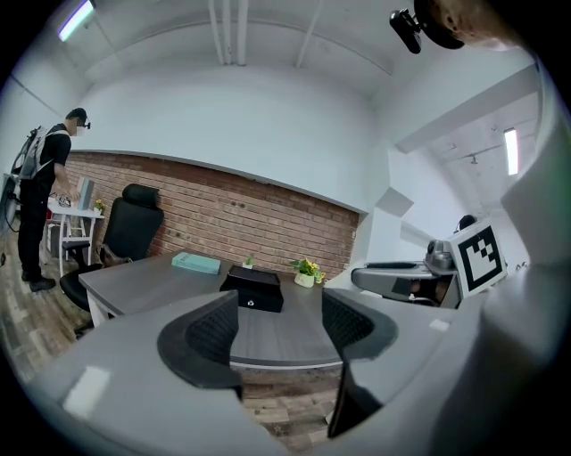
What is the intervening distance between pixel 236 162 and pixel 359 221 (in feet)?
3.931

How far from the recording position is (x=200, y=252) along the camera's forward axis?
0.950 meters

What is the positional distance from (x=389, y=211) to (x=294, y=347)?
1.347 meters

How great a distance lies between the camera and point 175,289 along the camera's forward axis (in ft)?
1.264

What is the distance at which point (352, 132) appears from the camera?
1.140 metres

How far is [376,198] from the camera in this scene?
1.049 metres

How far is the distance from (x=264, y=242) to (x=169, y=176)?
3.306ft

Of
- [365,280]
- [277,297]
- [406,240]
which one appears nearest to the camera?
[365,280]

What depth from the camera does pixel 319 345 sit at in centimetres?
31.3

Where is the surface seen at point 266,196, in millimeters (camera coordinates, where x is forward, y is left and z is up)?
(1073, 151, 243)

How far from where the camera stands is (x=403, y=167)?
993 mm

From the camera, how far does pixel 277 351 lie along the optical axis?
26.9 centimetres

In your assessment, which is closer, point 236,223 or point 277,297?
point 277,297

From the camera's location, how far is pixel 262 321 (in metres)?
0.386

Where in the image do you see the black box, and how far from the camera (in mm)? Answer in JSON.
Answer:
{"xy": [253, 289], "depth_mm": 574}

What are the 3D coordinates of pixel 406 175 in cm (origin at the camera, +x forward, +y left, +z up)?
(99.5, -117.4, 49.7)

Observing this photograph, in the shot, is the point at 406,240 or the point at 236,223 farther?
the point at 406,240

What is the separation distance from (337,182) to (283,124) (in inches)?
26.84
